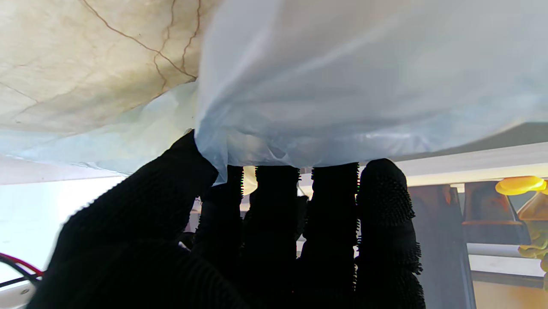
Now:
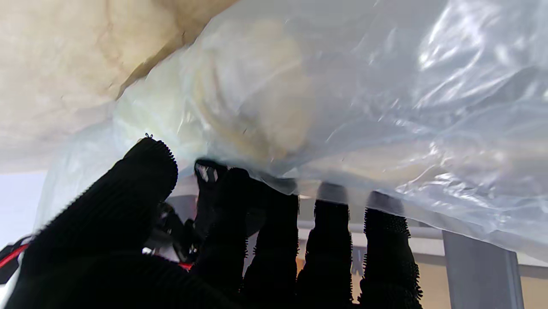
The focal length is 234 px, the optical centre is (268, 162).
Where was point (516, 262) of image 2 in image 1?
[470, 269]
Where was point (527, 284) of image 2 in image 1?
[479, 288]
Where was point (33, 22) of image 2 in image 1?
[110, 90]
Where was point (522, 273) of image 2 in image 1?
[475, 278]
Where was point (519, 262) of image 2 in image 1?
[472, 268]
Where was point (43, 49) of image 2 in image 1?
[107, 103]
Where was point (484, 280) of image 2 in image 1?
[445, 284]
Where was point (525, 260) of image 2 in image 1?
[477, 267]
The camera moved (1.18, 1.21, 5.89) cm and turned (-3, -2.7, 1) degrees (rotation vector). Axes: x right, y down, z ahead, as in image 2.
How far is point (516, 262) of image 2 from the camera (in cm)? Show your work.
Match in image 1: (470, 269)
Lens distortion: too large to triangulate
Estimated depth ≈ 32.6 cm
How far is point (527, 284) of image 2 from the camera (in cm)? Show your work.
Match in image 1: (479, 288)
Lens distortion: too large to triangulate
Estimated depth ≈ 31.8 cm
